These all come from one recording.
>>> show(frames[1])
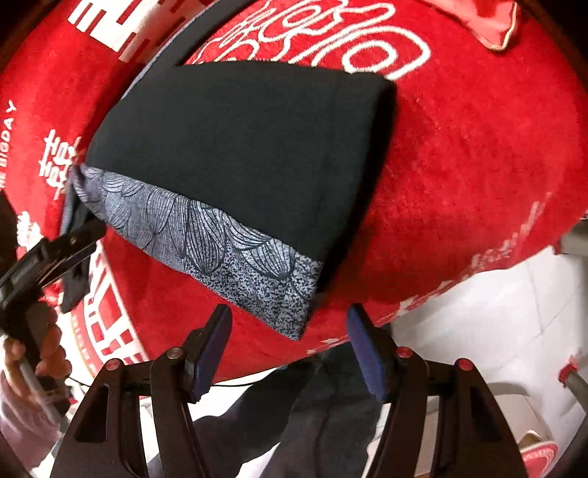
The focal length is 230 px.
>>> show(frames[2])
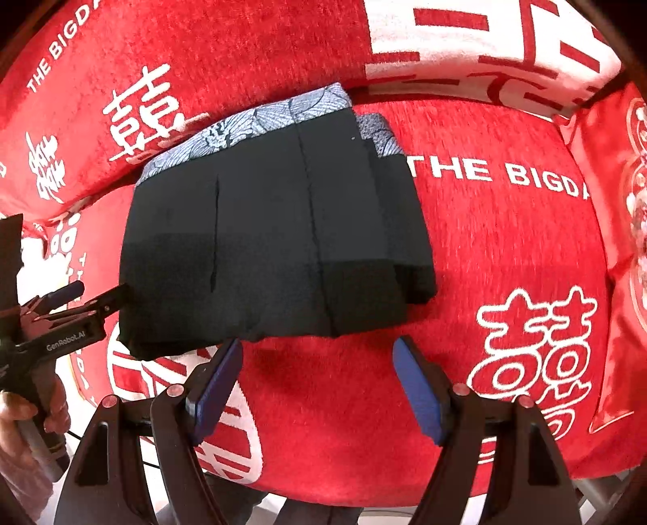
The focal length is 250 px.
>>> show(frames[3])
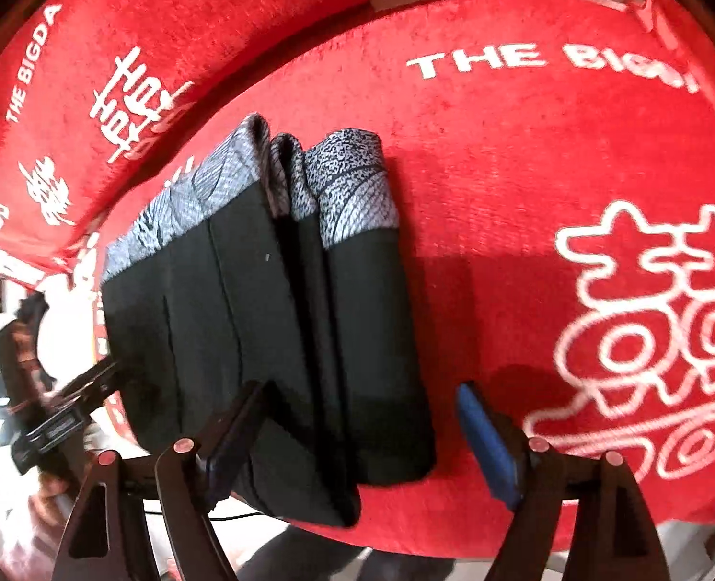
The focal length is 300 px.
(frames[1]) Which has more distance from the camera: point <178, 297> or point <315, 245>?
Comparing point <178, 297> and point <315, 245>, the more distant object is point <178, 297>.

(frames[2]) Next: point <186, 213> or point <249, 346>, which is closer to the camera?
Of the two, point <186, 213> and point <249, 346>, the one nearest the camera is point <186, 213>.

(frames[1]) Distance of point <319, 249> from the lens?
Point <319, 249> appears at a camera distance of 0.119 metres.

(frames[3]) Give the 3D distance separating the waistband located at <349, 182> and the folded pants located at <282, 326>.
The straight-line distance between the waistband located at <349, 182> and the folded pants located at <282, 326> is 0.065 metres.

